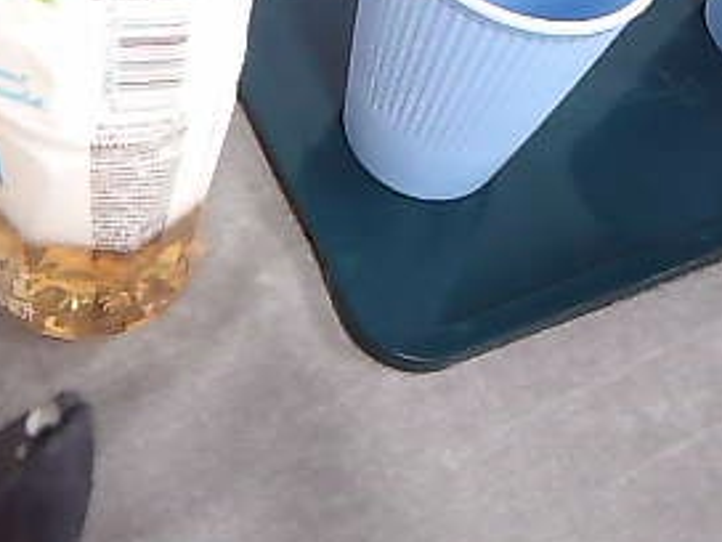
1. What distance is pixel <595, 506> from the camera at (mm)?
357 mm.
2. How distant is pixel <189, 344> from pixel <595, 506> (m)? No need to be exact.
0.13 m.
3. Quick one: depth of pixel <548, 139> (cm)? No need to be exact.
41 cm.
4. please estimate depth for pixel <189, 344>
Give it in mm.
356 mm.
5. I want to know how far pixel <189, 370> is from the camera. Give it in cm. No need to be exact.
35 cm.
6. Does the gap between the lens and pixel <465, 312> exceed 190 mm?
Yes.
